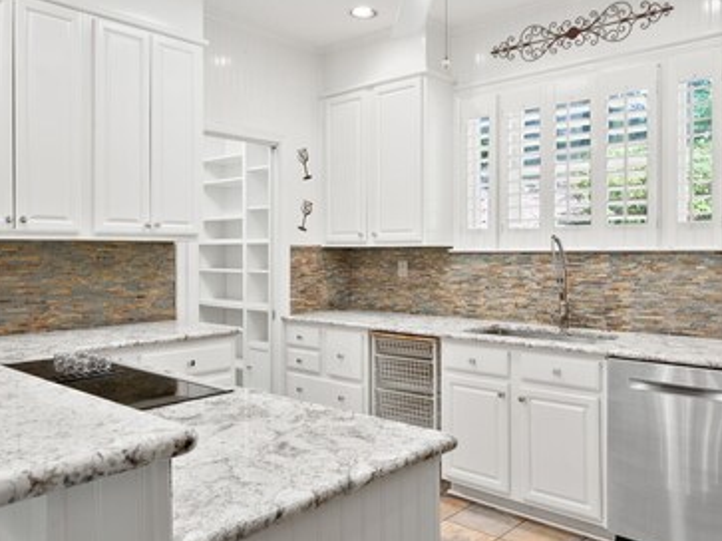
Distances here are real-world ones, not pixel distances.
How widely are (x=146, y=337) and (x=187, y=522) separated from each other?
2.43 m

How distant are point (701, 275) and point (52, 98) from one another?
327 cm

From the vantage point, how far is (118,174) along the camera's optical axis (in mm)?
3265

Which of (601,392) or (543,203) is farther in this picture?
(543,203)

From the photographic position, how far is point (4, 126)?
2863mm

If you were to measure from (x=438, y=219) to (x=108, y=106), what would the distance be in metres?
2.02

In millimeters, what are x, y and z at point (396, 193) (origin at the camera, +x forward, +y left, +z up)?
(4178, -243, 506)

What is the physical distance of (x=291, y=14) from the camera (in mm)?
3991

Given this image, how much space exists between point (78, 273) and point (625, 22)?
3.28 meters

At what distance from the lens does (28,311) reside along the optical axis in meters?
3.36

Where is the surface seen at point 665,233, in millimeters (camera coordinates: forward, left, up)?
(3265, -1597, 194)

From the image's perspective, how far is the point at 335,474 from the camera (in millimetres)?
1179

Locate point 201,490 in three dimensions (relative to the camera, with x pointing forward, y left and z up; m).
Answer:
(1.13, 0.27, -0.38)

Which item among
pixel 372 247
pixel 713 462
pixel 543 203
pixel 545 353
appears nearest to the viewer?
pixel 713 462

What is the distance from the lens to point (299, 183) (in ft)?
15.0

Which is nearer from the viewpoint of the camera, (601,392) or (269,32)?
(601,392)

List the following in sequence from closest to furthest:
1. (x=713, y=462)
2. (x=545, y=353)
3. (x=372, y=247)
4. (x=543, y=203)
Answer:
(x=713, y=462)
(x=545, y=353)
(x=543, y=203)
(x=372, y=247)

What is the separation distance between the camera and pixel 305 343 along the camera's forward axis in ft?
14.2

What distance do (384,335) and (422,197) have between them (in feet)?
2.98

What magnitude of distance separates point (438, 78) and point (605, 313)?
5.95 ft

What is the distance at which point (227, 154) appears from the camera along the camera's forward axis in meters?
5.49

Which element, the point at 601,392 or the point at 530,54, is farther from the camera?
the point at 530,54

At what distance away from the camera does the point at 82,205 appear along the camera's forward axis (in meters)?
3.15
